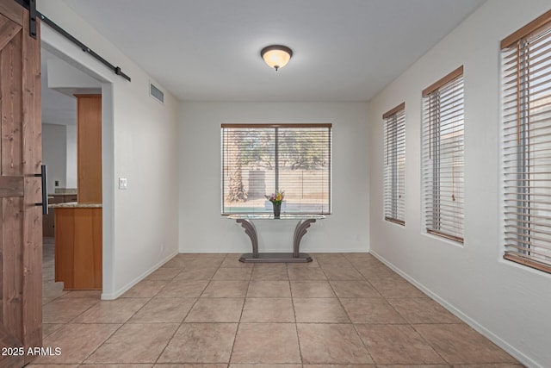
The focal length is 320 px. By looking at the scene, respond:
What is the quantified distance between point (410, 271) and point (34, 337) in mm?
3692

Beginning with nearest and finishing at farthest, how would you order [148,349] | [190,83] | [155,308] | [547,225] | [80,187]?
[547,225], [148,349], [155,308], [80,187], [190,83]

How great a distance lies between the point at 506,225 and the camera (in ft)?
7.56

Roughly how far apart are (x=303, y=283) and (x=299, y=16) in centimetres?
288

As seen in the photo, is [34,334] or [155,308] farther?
[155,308]

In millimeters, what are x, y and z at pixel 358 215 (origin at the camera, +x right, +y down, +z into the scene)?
(1467, 547, 5570)

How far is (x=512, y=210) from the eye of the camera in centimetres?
230

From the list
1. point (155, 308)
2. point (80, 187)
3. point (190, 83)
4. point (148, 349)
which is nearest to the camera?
point (148, 349)

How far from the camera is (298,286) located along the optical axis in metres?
3.73

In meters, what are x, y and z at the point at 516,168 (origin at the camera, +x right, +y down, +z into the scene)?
(1.72, -0.11, 2.25)

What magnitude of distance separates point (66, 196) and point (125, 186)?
182 inches

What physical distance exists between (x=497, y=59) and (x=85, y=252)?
4340mm

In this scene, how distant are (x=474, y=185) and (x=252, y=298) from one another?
2.35m

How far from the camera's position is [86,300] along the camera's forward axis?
3.30 metres

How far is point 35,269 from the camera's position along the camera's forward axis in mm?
2168

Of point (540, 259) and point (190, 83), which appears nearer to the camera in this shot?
point (540, 259)

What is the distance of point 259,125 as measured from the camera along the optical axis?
552cm

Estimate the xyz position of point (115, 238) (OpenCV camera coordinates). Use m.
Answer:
(-1.68, 0.57, 3.33)

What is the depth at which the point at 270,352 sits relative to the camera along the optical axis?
7.39ft

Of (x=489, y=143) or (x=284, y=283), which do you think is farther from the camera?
(x=284, y=283)

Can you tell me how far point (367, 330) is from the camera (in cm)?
260

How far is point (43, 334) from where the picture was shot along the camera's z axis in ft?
8.36

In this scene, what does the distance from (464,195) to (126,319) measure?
3.19m
